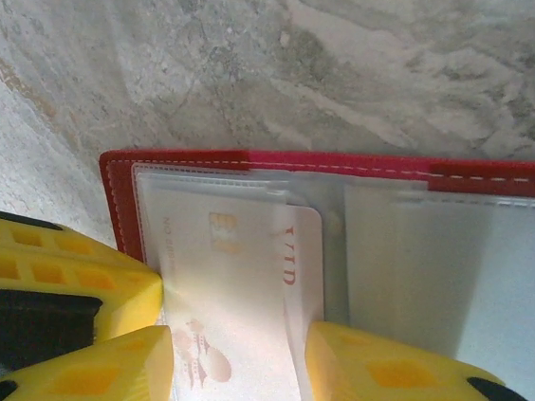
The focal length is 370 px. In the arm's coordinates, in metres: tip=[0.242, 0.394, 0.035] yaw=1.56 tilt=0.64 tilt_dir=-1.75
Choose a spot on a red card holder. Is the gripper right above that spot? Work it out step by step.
Red card holder: pixel (508, 178)
Spot straight below the gripper: (264, 318)
Offset right in the image ~ 0.048 m
Offset up in the image ~ 0.046 m
Image right, in the arm's axes = (cos(yaw), sin(yaw)) = (cos(1.56), sin(1.56)) = (0.011, 1.000)
Image up, in the arm's axes = (-sin(yaw), cos(yaw)) = (-1.000, 0.011)
Move = offset right * image right + offset up * image up = 0.048 * (0.011, 1.000) + 0.046 * (-1.000, 0.011) = (-0.045, 0.049) m
Goal = tip + move = (0.242, 0.394) + (-0.045, 0.049) = (0.197, 0.443) m
Length of the move = sqrt((-0.045)**2 + 0.049**2) = 0.067 m
Lined up (within 0.02 m)? 0.067 >= 0.02, so no
